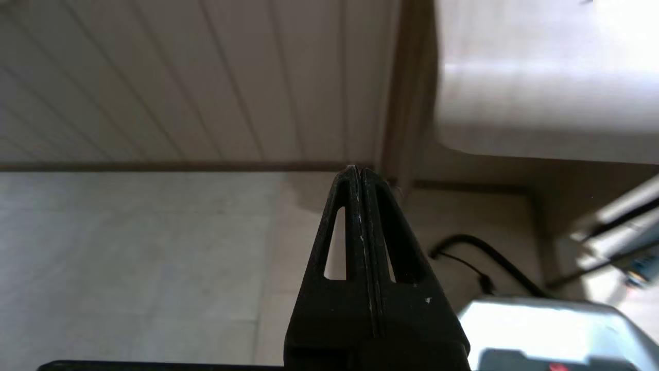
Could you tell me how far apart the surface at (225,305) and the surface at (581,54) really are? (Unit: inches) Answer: roughly 33.6 in
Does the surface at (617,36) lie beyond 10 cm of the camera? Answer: yes
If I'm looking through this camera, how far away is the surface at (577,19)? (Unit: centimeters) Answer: roughly 22.8 cm
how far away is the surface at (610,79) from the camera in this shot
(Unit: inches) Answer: roughly 8.8 in
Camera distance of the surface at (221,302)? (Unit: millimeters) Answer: roughly 853 mm
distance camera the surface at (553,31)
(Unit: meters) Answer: roughly 0.231 m
